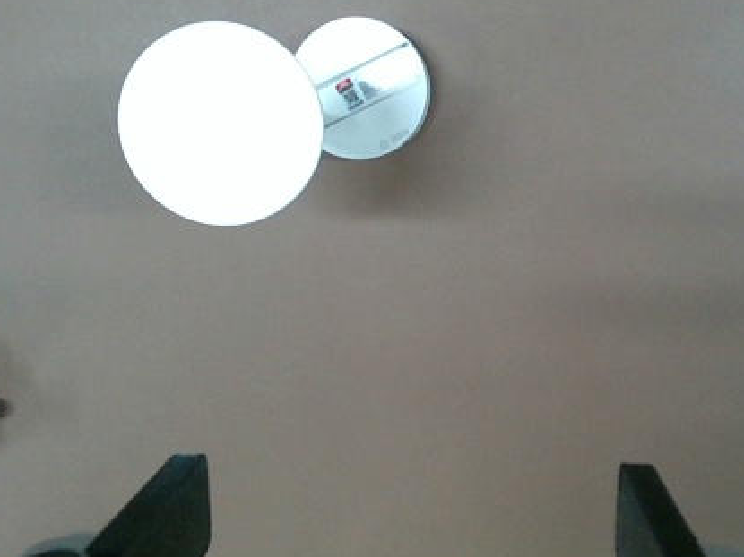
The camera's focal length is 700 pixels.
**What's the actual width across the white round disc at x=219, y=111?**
around 0.117 metres

